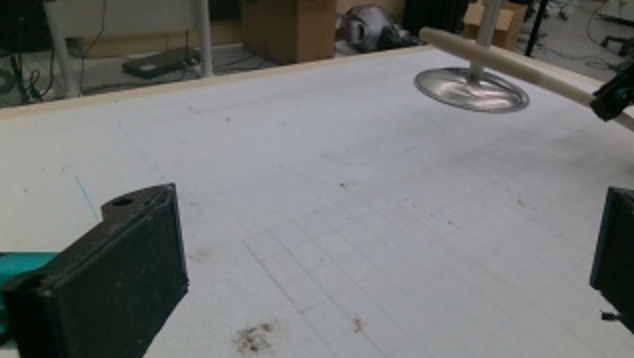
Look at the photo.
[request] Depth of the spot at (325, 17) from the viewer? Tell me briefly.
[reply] The camera is 223.0 cm from the spot at (325, 17).
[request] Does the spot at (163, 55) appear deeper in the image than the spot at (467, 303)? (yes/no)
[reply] yes
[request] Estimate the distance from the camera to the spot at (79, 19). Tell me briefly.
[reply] The camera is 176.2 cm from the spot at (79, 19).
